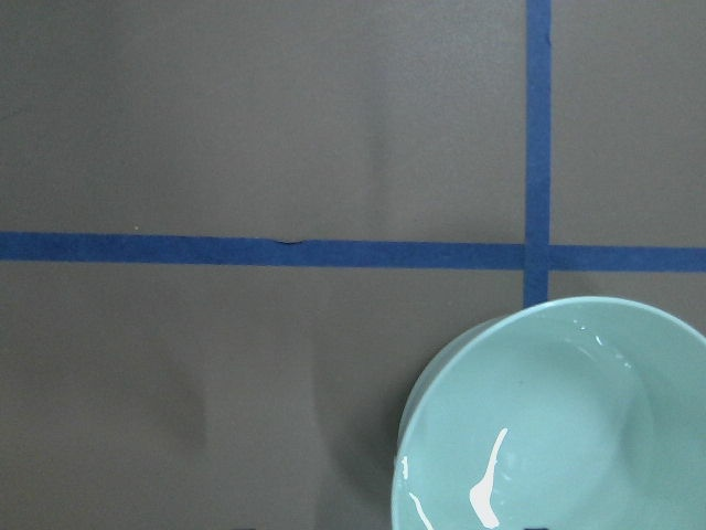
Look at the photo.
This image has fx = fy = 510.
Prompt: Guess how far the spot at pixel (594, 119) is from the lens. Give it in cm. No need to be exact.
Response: Roughly 20 cm.

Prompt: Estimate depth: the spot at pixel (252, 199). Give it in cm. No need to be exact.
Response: Roughly 18 cm.

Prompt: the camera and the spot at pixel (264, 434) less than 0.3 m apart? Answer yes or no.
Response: Yes.

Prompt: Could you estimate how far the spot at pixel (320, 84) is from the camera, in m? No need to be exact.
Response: Roughly 0.18 m.

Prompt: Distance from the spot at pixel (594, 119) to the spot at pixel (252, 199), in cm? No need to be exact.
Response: Roughly 13 cm.

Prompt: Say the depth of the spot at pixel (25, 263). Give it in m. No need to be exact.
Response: Roughly 0.18 m.

